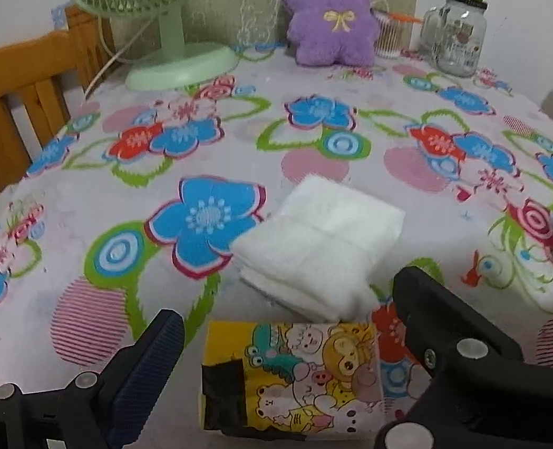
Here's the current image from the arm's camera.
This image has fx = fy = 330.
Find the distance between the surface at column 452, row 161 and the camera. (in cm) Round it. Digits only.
26

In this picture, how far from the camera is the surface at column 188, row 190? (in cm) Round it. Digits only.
24

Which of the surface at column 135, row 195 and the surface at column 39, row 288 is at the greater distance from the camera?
surface at column 135, row 195

